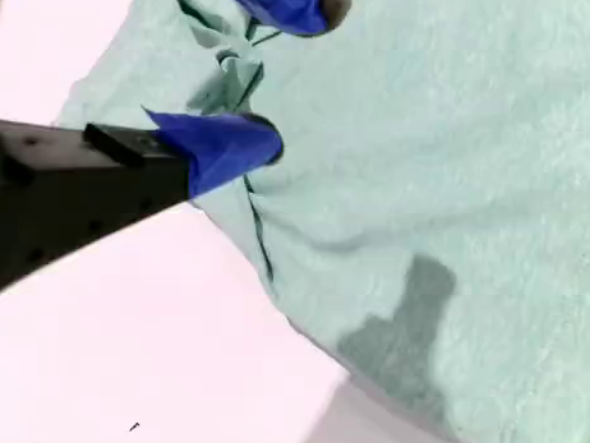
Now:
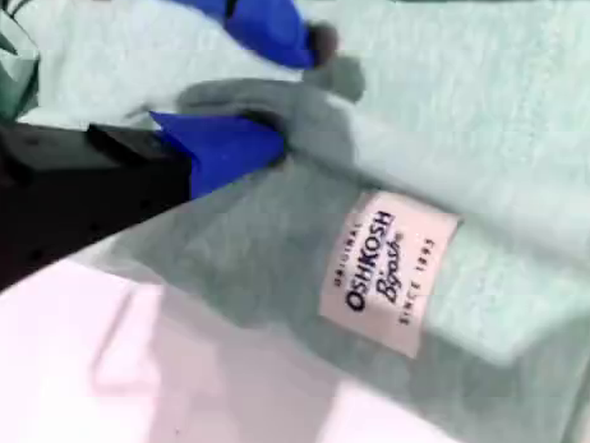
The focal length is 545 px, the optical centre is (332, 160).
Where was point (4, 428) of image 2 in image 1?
[223, 298]
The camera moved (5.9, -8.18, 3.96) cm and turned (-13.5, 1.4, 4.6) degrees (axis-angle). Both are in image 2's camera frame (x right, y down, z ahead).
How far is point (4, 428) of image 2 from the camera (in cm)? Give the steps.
Same point in image 1: (223, 298)
Lens distortion: too large to triangulate
Estimated depth ≈ 17.8 cm
